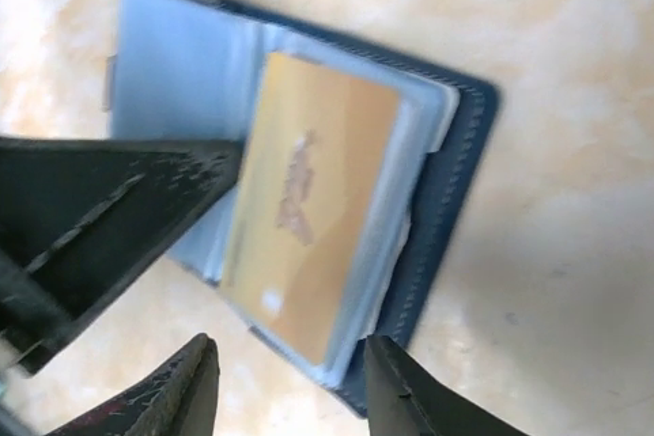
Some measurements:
If the card at (327, 110) and the wallet were both pushed leftward across the camera's view, which of the card at (327, 110) or the wallet would be in the lead?
The wallet.

If a hook dragged the wallet horizontally until it reached the nearer side edge of the picture, would it move left or right?
Left.

